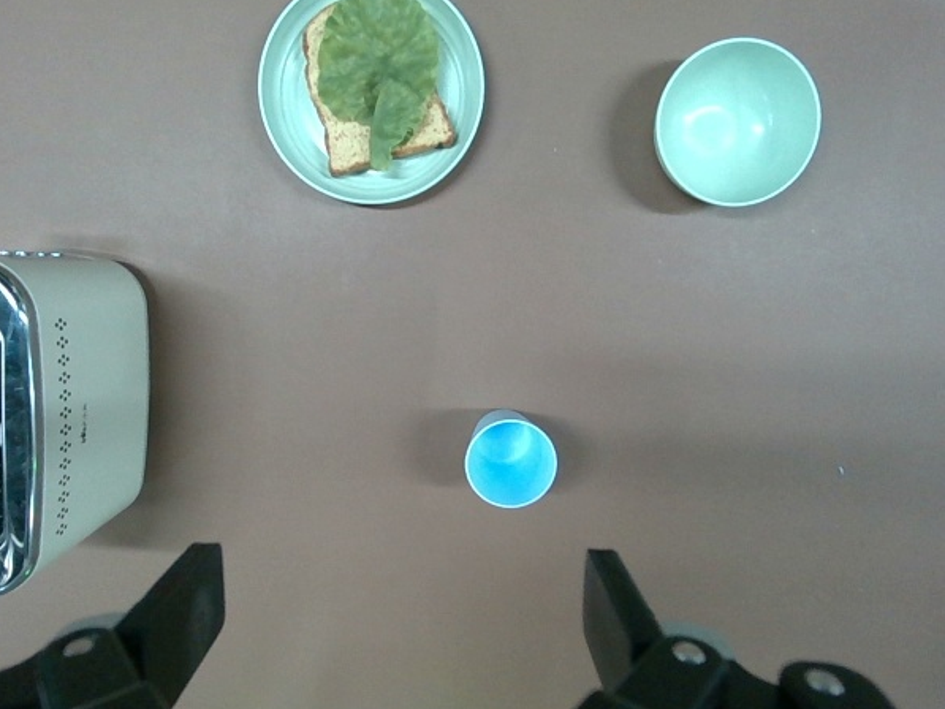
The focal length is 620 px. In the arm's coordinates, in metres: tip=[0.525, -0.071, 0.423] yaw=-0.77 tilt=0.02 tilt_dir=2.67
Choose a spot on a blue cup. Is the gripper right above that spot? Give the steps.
Blue cup: at (510, 462)
Going straight down, the gripper lands at: (443, 372)
Offset right in the picture ≈ 0.064 m
Offset up in the picture ≈ -0.090 m
Picture right, in the arm's axes = (cos(yaw), sin(yaw)) = (cos(-0.77), sin(-0.77)) = (0.718, -0.696)
Picture up, in the arm's axes = (-sin(yaw), cos(yaw)) = (0.696, 0.718)
Move = offset right * picture right + offset up * picture up = 0.064 * (0.718, -0.696) + (-0.090) * (0.696, 0.718) = (-0.017, -0.109) m
New position = tip + move = (0.525, -0.071) + (-0.017, -0.109) = (0.508, -0.180) m
Distance to move = sqrt((-0.017)^2 + (-0.109)^2) = 0.110 m
Lined up (within 0.02 m)? 0.110 >= 0.02, so no
